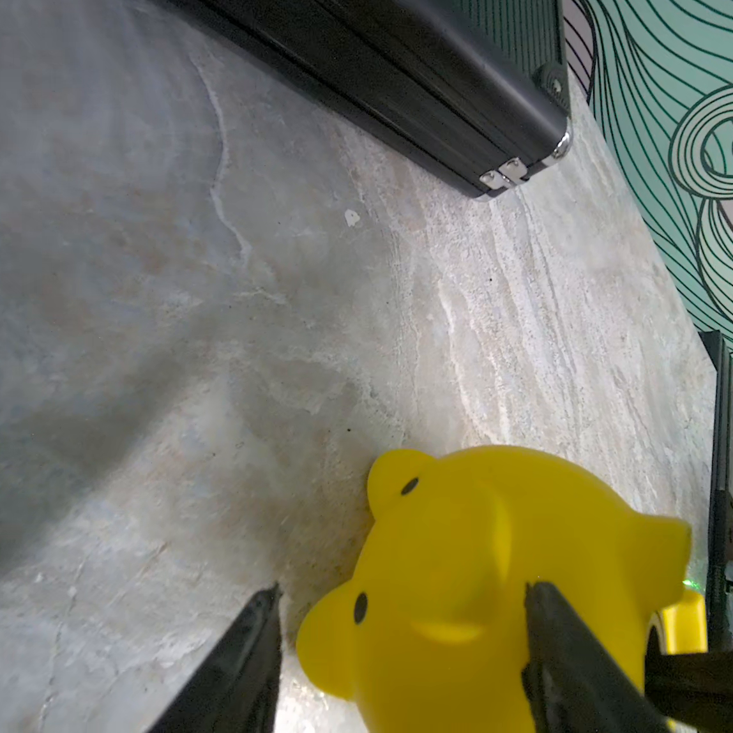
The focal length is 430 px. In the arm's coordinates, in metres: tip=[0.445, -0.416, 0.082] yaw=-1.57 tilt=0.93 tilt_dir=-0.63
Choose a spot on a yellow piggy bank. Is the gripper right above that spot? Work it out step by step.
Yellow piggy bank: at (493, 518)
Spot straight below the gripper: (271, 553)
Gap right in the picture ~ 0.027 m
Gap up in the picture ~ 0.015 m
Picture right, in the arm's axes = (cos(yaw), sin(yaw)) = (cos(-1.57), sin(-1.57)) = (0.001, -1.000)
Picture up, in the arm's axes = (-sin(yaw), cos(yaw)) = (1.000, 0.001)
Move = gap right * picture right + gap up * picture up = 0.027 * (0.001, -1.000) + 0.015 * (1.000, 0.001) = (0.015, -0.027) m
Goal = tip + move = (0.445, -0.416) + (0.015, -0.027) = (0.460, -0.443) m
Length of the move = sqrt(0.015**2 + (-0.027)**2) = 0.031 m
Lined up (within 0.02 m)? 0.031 >= 0.02, so no
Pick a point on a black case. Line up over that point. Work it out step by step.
Black case: at (429, 50)
Spot straight below the gripper: (271, 553)
Gap right in the picture ~ 0.031 m
Gap up in the picture ~ 0.179 m
Picture right, in the arm's axes = (cos(yaw), sin(yaw)) = (cos(-1.57), sin(-1.57)) = (0.001, -1.000)
Picture up, in the arm's axes = (-sin(yaw), cos(yaw)) = (1.000, 0.001)
Move = gap right * picture right + gap up * picture up = 0.031 * (0.001, -1.000) + 0.179 * (1.000, 0.001) = (0.179, -0.031) m
Goal = tip + move = (0.445, -0.416) + (0.179, -0.031) = (0.624, -0.447) m
Length of the move = sqrt(0.179**2 + (-0.031)**2) = 0.182 m
Lined up before moving (within 0.02 m)? 0.182 >= 0.02, so no
